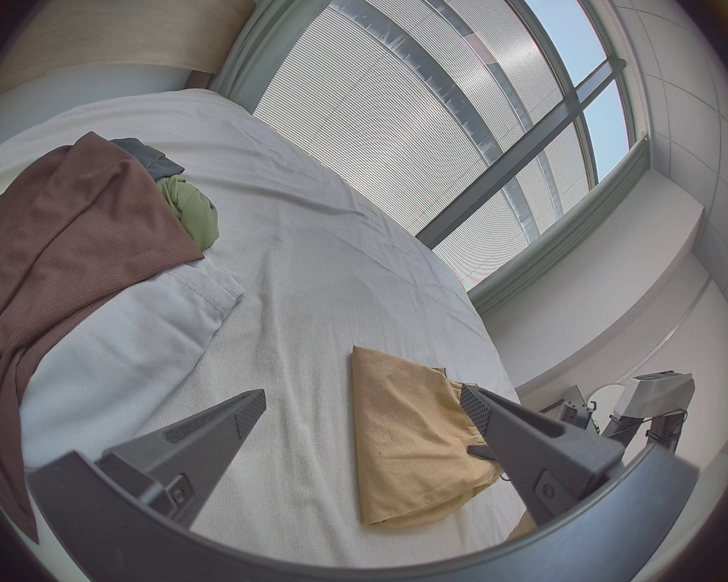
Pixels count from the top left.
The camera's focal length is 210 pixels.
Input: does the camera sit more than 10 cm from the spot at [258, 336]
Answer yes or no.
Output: yes
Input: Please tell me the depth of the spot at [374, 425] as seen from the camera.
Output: 23.6 cm
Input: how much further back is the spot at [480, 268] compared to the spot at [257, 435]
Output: 150.1 cm
